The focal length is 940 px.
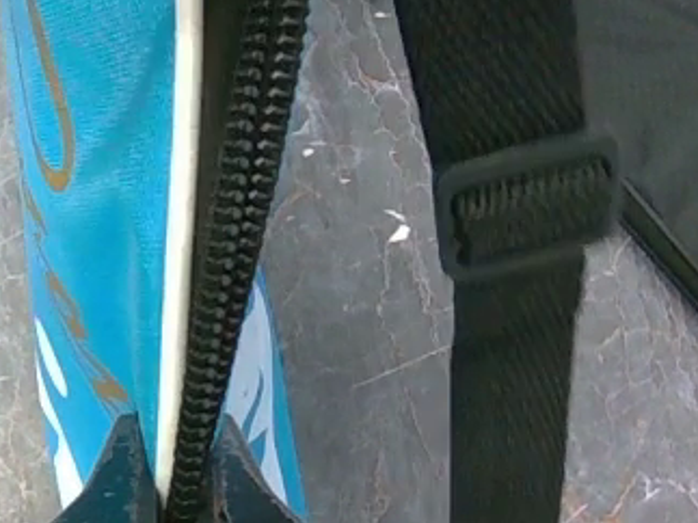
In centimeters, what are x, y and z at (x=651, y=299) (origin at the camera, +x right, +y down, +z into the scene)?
(10.4, 1.4, 35.0)

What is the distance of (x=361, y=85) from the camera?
33.0cm

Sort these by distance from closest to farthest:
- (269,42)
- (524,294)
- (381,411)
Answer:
(269,42) < (524,294) < (381,411)

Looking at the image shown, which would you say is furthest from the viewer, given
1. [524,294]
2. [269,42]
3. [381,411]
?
[381,411]

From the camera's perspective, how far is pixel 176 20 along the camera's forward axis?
0.10m

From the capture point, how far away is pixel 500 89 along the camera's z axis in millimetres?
115

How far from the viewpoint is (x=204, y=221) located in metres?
0.10

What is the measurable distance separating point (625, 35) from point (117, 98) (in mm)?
249

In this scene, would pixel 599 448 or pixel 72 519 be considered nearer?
pixel 72 519

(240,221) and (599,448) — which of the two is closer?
(240,221)

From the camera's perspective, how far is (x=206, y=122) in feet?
0.31

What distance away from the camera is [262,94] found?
3.68 inches

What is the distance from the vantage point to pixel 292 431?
0.32 meters

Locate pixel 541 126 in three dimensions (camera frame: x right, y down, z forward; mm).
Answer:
(22, -16, 119)

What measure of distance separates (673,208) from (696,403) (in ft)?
0.23

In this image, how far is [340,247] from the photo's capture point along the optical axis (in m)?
0.33

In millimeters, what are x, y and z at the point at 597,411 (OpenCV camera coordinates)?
(85, 53, 343)

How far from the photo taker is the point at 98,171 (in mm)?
120

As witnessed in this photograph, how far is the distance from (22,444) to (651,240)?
22.5 centimetres

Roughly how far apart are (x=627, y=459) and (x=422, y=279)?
3.84 inches

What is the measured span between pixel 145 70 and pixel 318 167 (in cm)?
22.1

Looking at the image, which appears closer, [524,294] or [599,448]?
[524,294]

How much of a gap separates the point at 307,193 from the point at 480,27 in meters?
0.21
